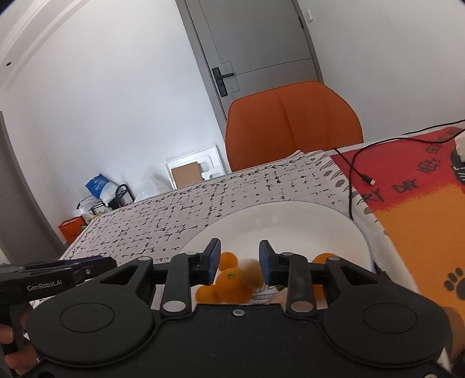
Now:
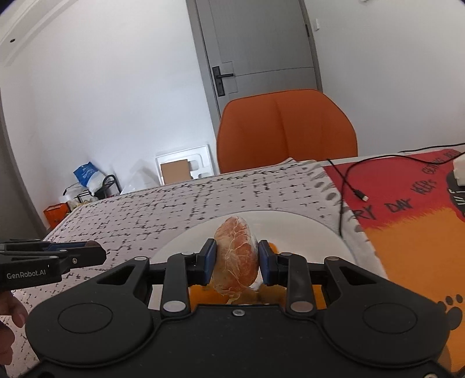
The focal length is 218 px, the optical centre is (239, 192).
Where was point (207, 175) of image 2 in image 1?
[218, 175]
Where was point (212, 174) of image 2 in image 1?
[223, 173]
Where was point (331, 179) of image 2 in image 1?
[339, 166]
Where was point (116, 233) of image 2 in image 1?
[138, 238]
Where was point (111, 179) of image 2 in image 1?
[123, 188]
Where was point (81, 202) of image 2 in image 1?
[96, 214]
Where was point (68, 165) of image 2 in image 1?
[78, 180]
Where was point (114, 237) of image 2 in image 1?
[136, 241]
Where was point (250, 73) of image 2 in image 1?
[249, 71]
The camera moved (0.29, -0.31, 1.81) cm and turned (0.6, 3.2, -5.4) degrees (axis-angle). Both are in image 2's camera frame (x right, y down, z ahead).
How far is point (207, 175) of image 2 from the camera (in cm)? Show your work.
In image 1: (218, 175)
Lens distortion: small
Without the rotation = (218, 175) rotated by (-0.6, -3.2, 5.4) degrees = (207, 175)
Shift in x = 207 - 207 = 0 px, too small to triangulate
Depth: about 175.5 cm
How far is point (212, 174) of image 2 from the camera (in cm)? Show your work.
In image 1: (223, 173)
Lens distortion: small
Without the rotation = (223, 173) rotated by (-0.6, -3.2, 5.4) degrees = (212, 173)
Shift in y = 173 - 174 = -1 px, too small to triangulate
Depth: about 174.9 cm
